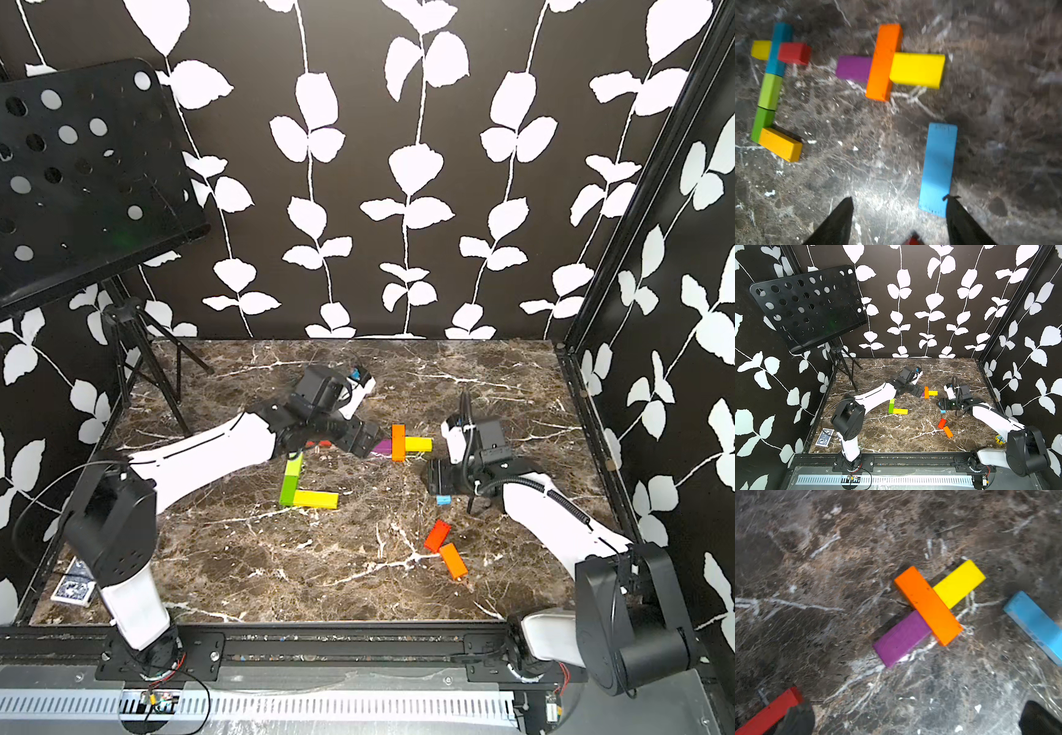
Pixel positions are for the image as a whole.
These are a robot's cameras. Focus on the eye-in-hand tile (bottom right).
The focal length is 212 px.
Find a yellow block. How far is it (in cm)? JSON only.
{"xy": [959, 584], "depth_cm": 24.8}
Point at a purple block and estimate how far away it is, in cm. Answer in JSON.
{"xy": [901, 638], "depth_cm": 22.3}
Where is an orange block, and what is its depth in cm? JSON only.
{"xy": [928, 605], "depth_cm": 23.6}
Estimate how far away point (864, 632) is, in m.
0.235
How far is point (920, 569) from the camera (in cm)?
26.5
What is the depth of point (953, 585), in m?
0.247
